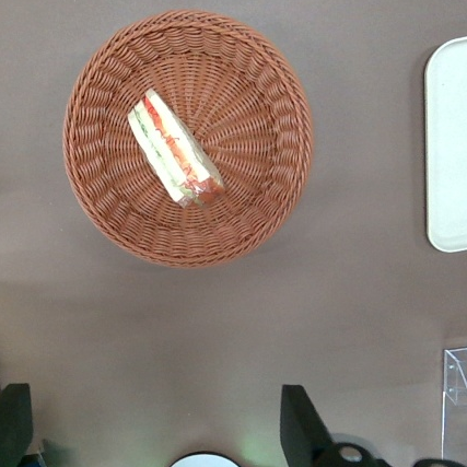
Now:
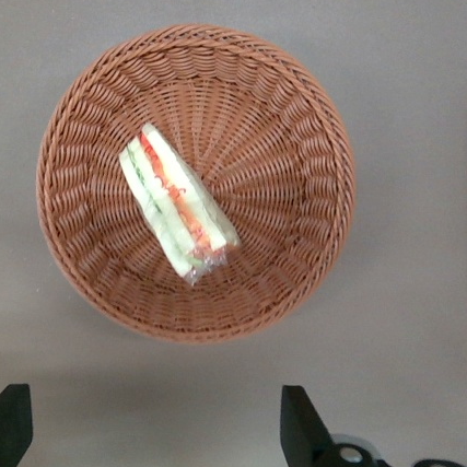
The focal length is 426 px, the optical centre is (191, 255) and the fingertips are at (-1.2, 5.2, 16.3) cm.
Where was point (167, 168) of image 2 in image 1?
[165, 123]
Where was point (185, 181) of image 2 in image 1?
[179, 131]
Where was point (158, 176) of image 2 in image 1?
[158, 129]
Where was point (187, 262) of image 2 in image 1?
[180, 191]
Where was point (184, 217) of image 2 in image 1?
[177, 158]
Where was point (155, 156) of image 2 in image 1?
[156, 114]
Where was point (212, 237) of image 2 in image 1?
[199, 172]
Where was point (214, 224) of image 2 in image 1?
[201, 164]
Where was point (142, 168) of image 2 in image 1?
[146, 124]
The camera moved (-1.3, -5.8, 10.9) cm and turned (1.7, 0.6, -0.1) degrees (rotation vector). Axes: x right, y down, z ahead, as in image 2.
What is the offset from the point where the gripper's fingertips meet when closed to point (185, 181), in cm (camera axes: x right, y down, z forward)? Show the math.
Match in image 1: (179, 131)
Lens distortion: small
Corrected for the turn = (179, 131) rotated by (-1.7, -0.6, 0.1) degrees = (175, 145)
Shift in y = 145 − 181 = -36 px
Pixels from centre = 145 − 255 = -110 px
Depth = (focal length × move down − pixels from centre × move ahead) ÷ shift = (426 × (-5.8) − (-110) × 10.9) ÷ (-36) = (-2470.8 − (-1199)) ÷ (-36) = -1271.8 ÷ (-36) = 35.3 cm
Right of the camera = (x − centre x) × depth ÷ focal length = (185 − 191) × 35.3 ÷ 426 = -0.5 cm
Down from the camera = (y − centre y) × depth ÷ focal length = (181 − 255) × 35.3 ÷ 426 = -6.1 cm
Offset = (right, down, depth) − fingertips = (-0.5, -6.1, 35.3) − (-1.2, 5.2, 16.3) = (0.7, -11.3, 19.0) cm
Would the fingertips close on that exact spot? no
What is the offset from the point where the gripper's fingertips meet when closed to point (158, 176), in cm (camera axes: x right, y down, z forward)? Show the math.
Match in image 1: (158, 129)
Lens distortion: small
Corrected for the turn = (158, 129) rotated by (-1.7, -0.6, 0.1) degrees = (154, 142)
Shift in y = 142 − 176 = -34 px
Pixels from centre = 142 − 255 = -113 px
Depth = (focal length × move down − pixels from centre × move ahead) ÷ shift = (426 × (-5.8) − (-113) × 10.9) ÷ (-34) = (-2470.8 − (-1231.7)) ÷ (-34) = -1239.1 ÷ (-34) = 36.4 cm
Right of the camera = (x − centre x) × depth ÷ focal length = (158 − 191) × 36.4 ÷ 426 = -2.8 cm
Down from the camera = (y − centre y) × depth ÷ focal length = (176 − 255) × 36.4 ÷ 426 = -6.8 cm
Offset = (right, down, depth) − fingertips = (-2.8, -6.8, 36.4) − (-1.2, 5.2, 16.3) = (-1.6, -12.0, 20.1) cm
Would the fingertips close on that exact spot? no
